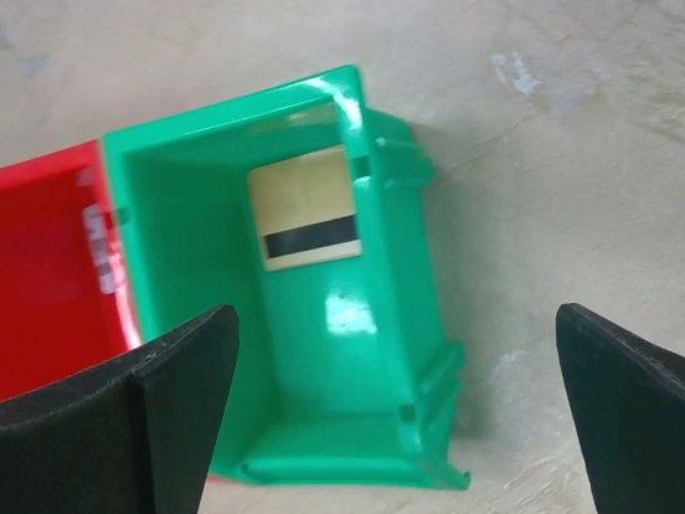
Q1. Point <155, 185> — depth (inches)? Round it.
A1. Roughly 10in.

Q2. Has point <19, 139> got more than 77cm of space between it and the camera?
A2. no

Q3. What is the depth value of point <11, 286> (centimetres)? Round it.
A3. I'd say 31cm.

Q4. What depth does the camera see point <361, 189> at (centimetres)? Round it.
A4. Maybe 19cm.

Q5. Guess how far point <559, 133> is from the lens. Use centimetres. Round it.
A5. It's about 23cm away.

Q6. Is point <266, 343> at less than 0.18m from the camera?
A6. no

